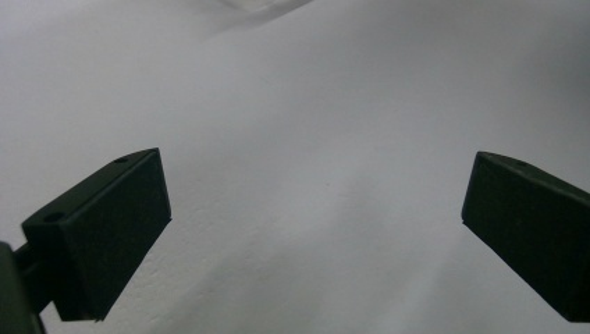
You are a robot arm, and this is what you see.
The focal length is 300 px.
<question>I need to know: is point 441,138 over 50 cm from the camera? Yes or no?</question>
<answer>no</answer>
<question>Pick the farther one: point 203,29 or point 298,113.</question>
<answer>point 203,29</answer>
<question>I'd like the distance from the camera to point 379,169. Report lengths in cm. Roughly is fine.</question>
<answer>17 cm</answer>
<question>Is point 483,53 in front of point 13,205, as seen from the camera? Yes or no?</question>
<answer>no</answer>
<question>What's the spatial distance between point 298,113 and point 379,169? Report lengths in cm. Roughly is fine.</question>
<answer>6 cm</answer>
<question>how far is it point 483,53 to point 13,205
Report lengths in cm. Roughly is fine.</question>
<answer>32 cm</answer>
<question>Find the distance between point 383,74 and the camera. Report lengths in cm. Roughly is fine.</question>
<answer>22 cm</answer>
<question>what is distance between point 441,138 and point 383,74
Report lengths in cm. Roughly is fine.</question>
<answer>6 cm</answer>
